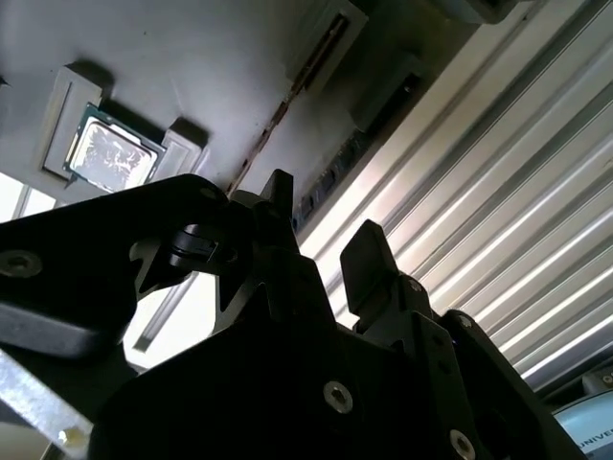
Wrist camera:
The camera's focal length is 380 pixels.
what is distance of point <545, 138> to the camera It's 19.3 centimetres away.
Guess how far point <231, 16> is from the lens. Around 15.6 centimetres.
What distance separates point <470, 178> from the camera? The camera is 20.4 centimetres from point <470, 178>.
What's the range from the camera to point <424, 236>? 22.2 centimetres, roughly.
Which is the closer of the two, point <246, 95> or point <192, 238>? That's point <192, 238>.
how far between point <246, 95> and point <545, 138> ~15.2 centimetres
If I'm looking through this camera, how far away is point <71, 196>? Around 19.7 centimetres.
